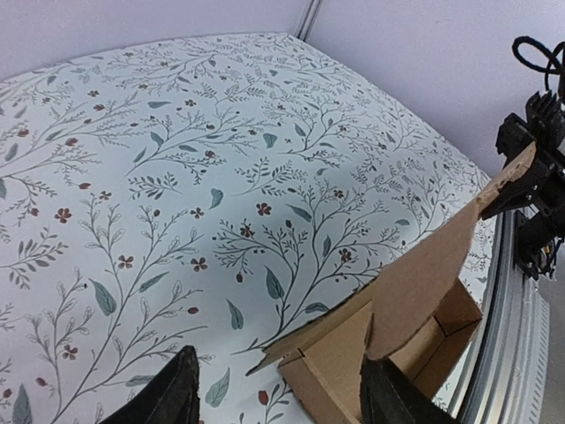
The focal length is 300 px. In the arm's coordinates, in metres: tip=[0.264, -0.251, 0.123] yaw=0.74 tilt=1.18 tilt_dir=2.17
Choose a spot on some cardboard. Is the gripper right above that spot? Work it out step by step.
Cardboard: pixel (428, 331)
Where the gripper would land: (222, 394)
Error right in the picture ≈ 0.200 m
Error up in the picture ≈ 0.060 m
Picture right, in the arm's axes = (cos(yaw), sin(yaw)) = (cos(0.74), sin(0.74)) = (0.738, 0.674)
Picture up, in the arm's axes = (-sin(yaw), cos(yaw)) = (-0.674, 0.738)
Move = error right × picture right + error up × picture up = 0.200 × (0.738, 0.674) + 0.060 × (-0.674, 0.738) = (0.107, 0.179) m
Goal = tip + move = (0.264, -0.251) + (0.107, 0.179) = (0.371, -0.072) m
Distance to move = √(0.107² + 0.179²) = 0.209 m
Lined up (within 0.02 m)? 0.209 ≥ 0.02, so no
